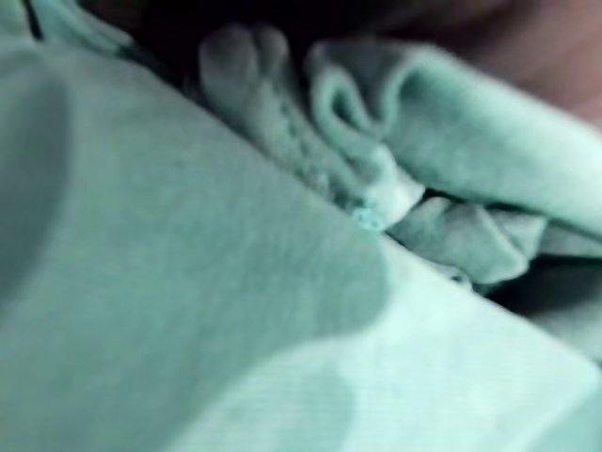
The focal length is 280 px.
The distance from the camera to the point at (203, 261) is 5 cm.
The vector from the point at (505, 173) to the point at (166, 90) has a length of 8 cm.
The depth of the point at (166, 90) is 6 cm.
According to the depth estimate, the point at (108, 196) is 5 cm from the camera.
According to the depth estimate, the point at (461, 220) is 7 cm from the camera.
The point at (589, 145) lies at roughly 6 cm from the camera.
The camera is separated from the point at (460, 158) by 6 cm.
